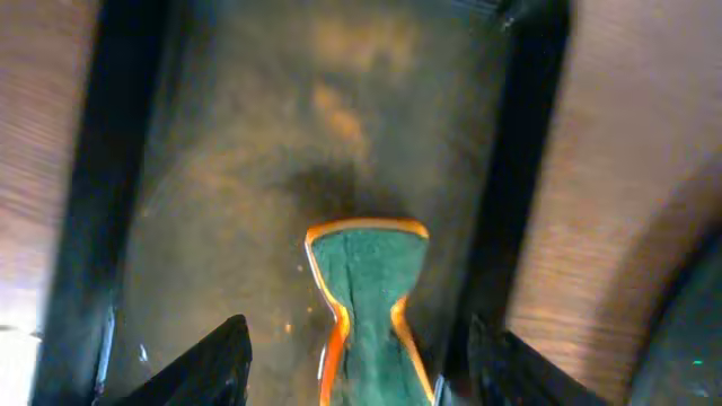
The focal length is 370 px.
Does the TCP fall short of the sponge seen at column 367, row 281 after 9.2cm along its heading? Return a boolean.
false

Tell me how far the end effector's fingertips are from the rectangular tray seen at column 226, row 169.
about 12.0cm

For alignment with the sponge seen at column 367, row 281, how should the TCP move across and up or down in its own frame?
0.3cm to the right and 2.8cm down

